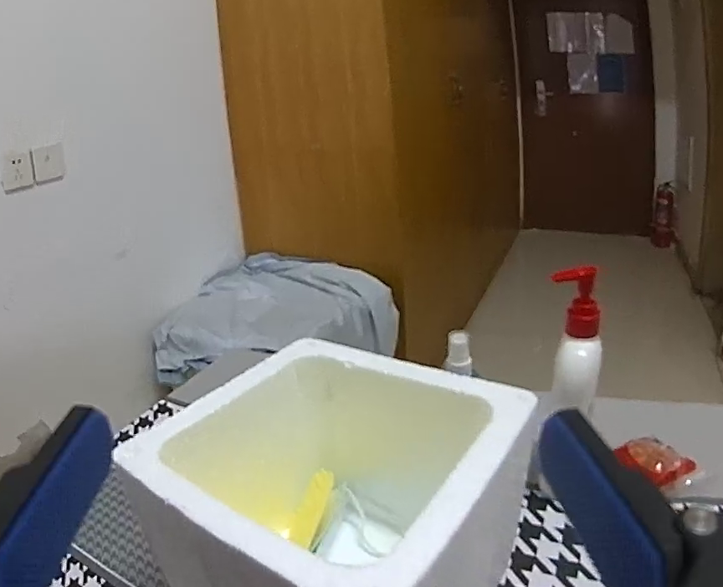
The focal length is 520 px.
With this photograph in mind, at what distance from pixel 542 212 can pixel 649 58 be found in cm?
146.5

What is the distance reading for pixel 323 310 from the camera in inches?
55.09

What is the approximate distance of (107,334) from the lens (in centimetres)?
126.5

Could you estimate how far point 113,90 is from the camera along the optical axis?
1.175 meters

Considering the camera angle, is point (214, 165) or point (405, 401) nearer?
point (405, 401)

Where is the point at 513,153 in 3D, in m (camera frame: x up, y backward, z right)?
(0.957, -3.361, 1.066)

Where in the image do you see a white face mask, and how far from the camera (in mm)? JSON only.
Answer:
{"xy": [361, 537], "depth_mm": 349}

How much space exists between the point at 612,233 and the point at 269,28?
3.088 metres

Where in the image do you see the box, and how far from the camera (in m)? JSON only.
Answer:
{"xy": [324, 574], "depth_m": 0.179}

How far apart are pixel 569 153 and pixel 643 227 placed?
2.637 ft

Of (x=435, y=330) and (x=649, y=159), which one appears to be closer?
(x=435, y=330)

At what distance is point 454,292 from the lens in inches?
84.92

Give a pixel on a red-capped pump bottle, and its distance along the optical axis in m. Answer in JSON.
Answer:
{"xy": [575, 357], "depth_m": 0.363}

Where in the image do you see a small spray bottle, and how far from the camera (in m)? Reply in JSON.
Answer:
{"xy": [458, 353], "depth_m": 0.437}

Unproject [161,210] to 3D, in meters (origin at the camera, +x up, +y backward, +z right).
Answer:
(0.239, -1.397, -0.581)

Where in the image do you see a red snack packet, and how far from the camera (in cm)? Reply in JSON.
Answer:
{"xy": [654, 461], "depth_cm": 38.6}

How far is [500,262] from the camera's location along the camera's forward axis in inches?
123.16

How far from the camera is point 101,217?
120.7cm

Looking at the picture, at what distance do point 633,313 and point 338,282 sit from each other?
1.689 meters

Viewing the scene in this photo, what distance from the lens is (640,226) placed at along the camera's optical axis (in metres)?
3.433

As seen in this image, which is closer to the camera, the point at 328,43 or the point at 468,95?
the point at 328,43

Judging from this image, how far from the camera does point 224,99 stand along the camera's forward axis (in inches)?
62.20
